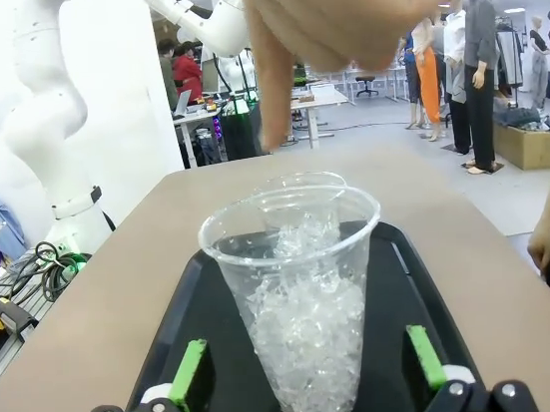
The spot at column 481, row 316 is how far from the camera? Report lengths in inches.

10.2 in

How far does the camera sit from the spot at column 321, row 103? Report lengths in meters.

2.616 m

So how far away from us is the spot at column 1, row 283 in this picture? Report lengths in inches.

28.2 in

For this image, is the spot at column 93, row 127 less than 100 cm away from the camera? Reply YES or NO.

NO

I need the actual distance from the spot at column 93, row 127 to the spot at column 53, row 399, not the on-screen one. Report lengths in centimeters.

171.8 cm

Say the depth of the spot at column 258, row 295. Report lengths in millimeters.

155 mm

